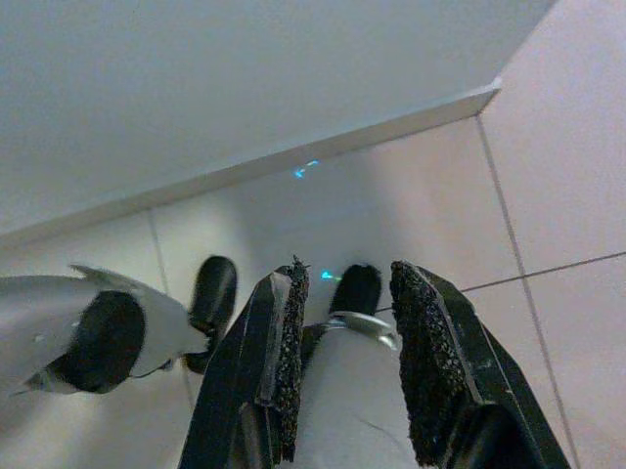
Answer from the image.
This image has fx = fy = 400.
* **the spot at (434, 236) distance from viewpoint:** 62.4 centimeters
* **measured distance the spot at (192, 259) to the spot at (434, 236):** 39.5 centimeters
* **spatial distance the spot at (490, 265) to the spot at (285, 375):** 60.6 centimeters
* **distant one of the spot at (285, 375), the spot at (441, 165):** The spot at (441, 165)
